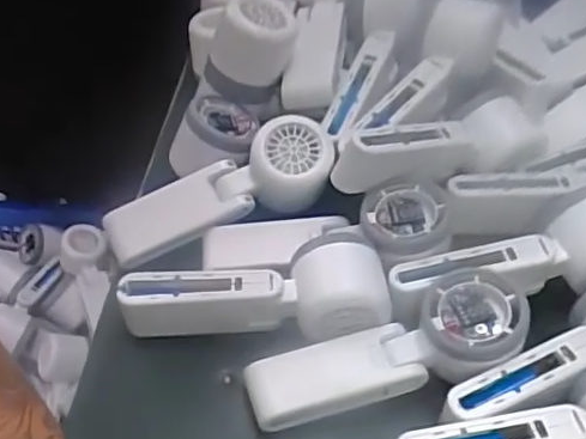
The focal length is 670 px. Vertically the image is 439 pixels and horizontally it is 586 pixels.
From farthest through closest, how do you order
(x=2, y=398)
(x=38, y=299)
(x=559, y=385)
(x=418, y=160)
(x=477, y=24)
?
(x=38, y=299)
(x=477, y=24)
(x=418, y=160)
(x=559, y=385)
(x=2, y=398)

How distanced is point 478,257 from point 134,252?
8.91 inches

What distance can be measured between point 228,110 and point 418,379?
9.45 inches

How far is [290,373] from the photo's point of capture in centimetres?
39.9

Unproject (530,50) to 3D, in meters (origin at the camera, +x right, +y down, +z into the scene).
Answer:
(0.191, -0.136, 0.591)

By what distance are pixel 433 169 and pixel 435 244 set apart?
6.0cm

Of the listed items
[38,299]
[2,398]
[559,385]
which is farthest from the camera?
[38,299]

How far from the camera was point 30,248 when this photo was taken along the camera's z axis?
864 millimetres

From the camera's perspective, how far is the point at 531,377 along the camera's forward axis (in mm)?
382

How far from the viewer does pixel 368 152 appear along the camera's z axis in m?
0.438

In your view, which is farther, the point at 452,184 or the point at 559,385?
the point at 452,184

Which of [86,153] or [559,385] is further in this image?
[86,153]

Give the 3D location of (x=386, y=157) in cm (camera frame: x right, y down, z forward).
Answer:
(5.9, -3.9, 44.7)

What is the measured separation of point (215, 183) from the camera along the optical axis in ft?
1.551

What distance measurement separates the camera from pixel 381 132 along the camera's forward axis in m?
0.460

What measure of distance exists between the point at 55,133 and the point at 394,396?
62.4 cm

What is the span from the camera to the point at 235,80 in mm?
503

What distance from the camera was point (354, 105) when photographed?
492 mm

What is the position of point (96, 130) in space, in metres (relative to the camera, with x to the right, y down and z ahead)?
(-0.248, -0.112, 0.838)

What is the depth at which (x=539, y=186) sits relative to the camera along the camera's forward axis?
480 millimetres

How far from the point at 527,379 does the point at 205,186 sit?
0.778ft

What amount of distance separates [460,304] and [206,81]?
24.3 centimetres

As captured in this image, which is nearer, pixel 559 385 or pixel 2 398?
pixel 2 398
